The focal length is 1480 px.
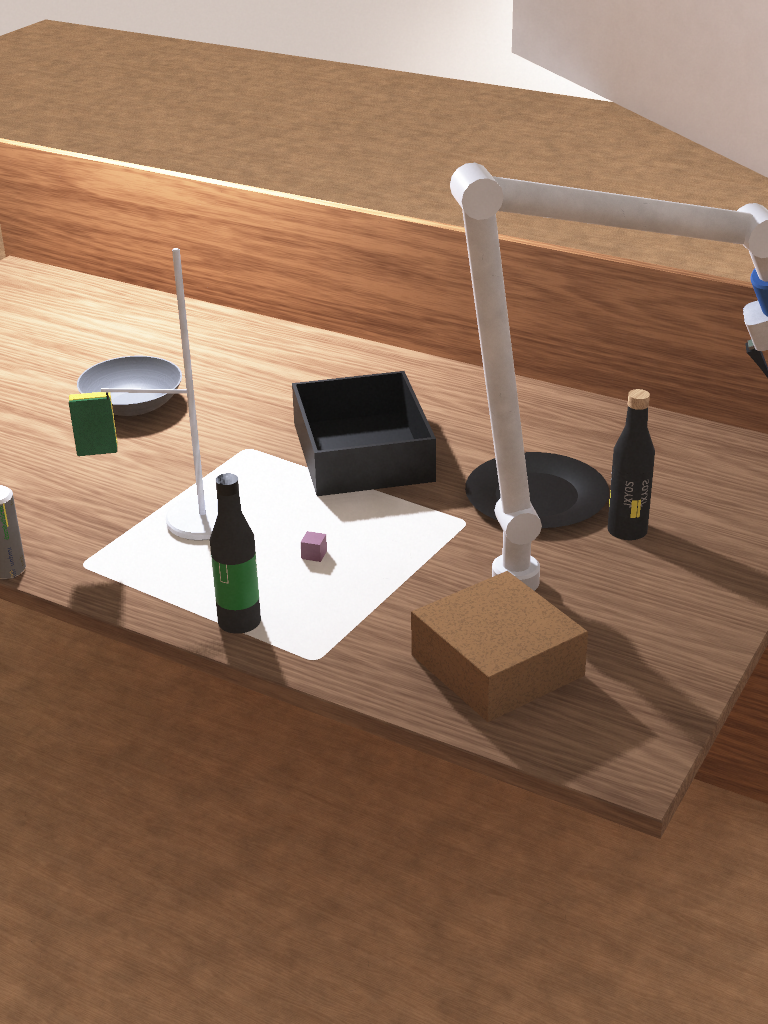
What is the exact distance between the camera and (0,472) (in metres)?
2.403

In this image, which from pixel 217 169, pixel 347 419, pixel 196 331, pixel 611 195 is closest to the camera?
pixel 611 195

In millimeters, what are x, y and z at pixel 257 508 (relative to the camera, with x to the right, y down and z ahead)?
(-197, -5, 2297)

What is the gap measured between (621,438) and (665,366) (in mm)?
406

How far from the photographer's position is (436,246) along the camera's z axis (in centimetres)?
260.7

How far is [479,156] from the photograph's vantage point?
5.950 metres

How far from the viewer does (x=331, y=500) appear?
231.2cm

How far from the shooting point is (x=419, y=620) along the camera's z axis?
6.337 feet

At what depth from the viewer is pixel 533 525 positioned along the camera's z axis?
2.033m

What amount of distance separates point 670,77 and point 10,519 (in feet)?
15.408

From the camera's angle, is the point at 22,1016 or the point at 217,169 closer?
the point at 22,1016

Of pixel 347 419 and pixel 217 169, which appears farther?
pixel 217 169

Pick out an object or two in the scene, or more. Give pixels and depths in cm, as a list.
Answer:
- bin (360, 424): 250.7 cm
- plate (551, 488): 232.3 cm

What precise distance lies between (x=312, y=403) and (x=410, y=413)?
6.66 inches

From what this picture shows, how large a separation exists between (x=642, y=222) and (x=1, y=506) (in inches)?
37.88

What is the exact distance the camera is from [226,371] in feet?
8.816

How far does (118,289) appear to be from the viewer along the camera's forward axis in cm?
299.9

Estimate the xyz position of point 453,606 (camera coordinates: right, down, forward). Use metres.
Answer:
(0.092, 0.125, 1.950)
